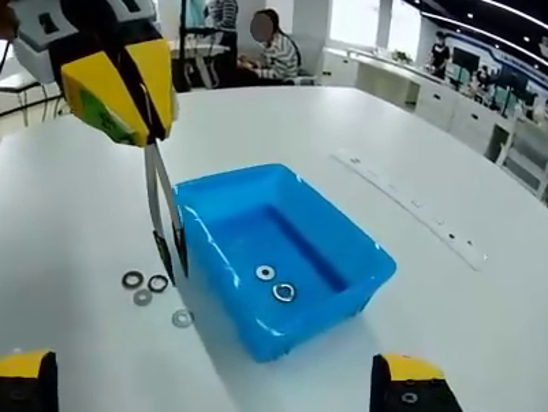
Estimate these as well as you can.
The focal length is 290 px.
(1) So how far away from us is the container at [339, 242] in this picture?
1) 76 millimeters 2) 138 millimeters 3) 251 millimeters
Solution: 3
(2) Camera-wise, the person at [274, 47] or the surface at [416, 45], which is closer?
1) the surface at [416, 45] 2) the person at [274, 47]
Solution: 2
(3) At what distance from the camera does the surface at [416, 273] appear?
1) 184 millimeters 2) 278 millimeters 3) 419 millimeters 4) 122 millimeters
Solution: 2
